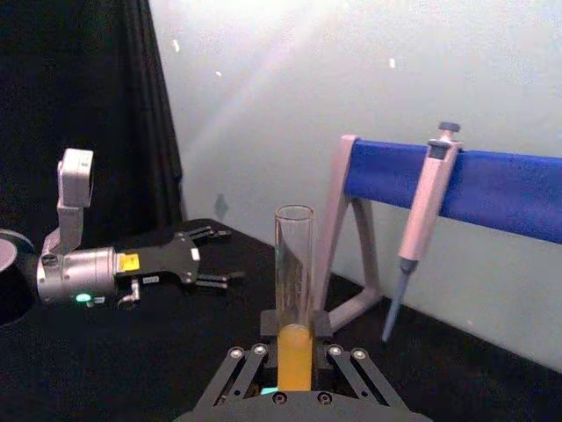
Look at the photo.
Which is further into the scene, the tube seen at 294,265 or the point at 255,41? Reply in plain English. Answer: I think the point at 255,41.
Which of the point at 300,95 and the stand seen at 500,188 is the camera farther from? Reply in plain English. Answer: Looks like the point at 300,95.
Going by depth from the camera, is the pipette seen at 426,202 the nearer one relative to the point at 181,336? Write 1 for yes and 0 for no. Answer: 1
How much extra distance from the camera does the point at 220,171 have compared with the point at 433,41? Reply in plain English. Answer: 45.2 centimetres.
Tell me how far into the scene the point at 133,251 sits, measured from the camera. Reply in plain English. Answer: The camera is 42.3 centimetres from the point at 133,251.
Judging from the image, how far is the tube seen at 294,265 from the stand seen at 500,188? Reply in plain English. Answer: Looks like 26.3 centimetres.
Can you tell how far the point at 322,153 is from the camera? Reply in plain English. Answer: Depth: 61.4 centimetres.
